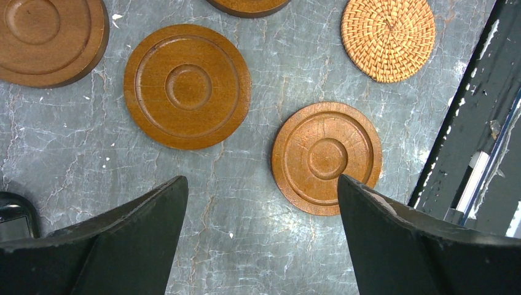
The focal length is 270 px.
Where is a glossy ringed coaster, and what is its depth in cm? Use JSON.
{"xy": [326, 147], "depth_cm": 25.8}
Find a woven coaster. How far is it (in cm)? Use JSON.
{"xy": [387, 26], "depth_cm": 25.8}
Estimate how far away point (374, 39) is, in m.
0.257
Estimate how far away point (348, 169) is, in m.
0.260
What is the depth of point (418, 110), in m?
0.274
